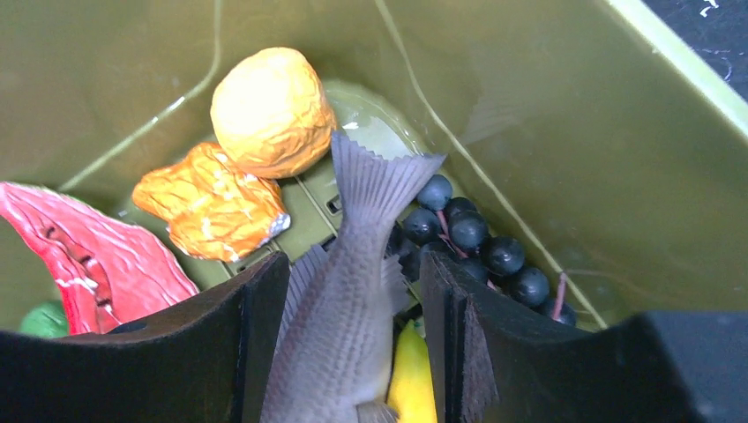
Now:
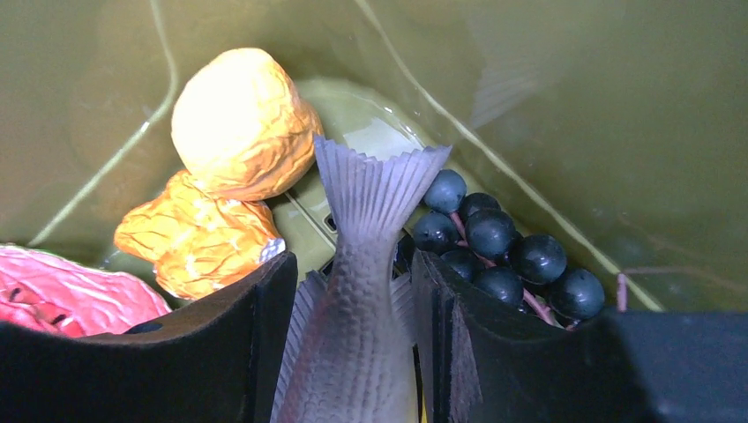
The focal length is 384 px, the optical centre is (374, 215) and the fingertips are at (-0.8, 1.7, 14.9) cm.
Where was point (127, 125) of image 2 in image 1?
[161, 95]
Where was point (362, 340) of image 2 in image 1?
[354, 305]
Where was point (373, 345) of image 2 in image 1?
[362, 310]
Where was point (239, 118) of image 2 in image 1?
[275, 107]
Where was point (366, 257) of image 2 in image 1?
[366, 237]
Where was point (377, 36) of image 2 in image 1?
[398, 55]
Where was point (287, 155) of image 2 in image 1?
[308, 144]
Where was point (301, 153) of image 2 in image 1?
[319, 144]
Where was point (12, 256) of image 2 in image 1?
[48, 198]
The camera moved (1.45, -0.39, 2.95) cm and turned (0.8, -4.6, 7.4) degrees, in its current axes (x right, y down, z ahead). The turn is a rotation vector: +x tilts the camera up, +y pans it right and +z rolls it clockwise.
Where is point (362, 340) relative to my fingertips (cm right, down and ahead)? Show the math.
In image 1: (354, 305)
Lens distortion: small
Corrected for the turn = (354, 305) rotated by (-0.8, 4.6, -7.4) degrees = (397, 311)
Disparity in x = 397 − 362 = 35 px
Pixels from centre = 397 − 374 = 23 px
Depth = (focal length × move right − pixels from centre × move ahead) / disparity = (384 × 1.45 − 23 × 2.95) / 35 = (556.8 − 67.85) / 35 = 488.95 / 35 = 14.0 cm
Right of the camera = (x − centre x) × depth / focal length = (362 − 374) × 14.0 / 384 = -0.4 cm
Down from the camera = (y − centre y) × depth / focal length = (340 − 215) × 14.0 / 384 = 4.6 cm
Offset = (right, down, depth) − fingertips = (-0.4, 4.6, 14.0) − (-0.8, 1.7, 14.9) = (0.4, 2.9, -0.9) cm
Between the fingers? maybe
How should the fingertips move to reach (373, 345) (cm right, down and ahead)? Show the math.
In image 1: (362, 310)
Lens distortion: small
Corrected for the turn = (362, 310) rotated by (-0.8, 4.6, -7.4) degrees = (406, 315)
Disparity in x = 406 − 373 = 33 px
Pixels from centre = 406 − 374 = 32 px
Depth = (focal length × move right − pixels from centre × move ahead) / disparity = (384 × 1.45 − 32 × 2.95) / 33 = (556.8 − 94.4) / 33 = 462.4 / 33 = 14.0 cm
Right of the camera = (x − centre x) × depth / focal length = (373 − 374) × 14.0 / 384 = 0.0 cm
Down from the camera = (y − centre y) × depth / focal length = (345 − 215) × 14.0 / 384 = 4.7 cm
Offset = (right, down, depth) − fingertips = (0.0, 4.7, 14.0) − (-0.8, 1.7, 14.9) = (0.8, 3.0, -0.9) cm
Between the fingers? maybe
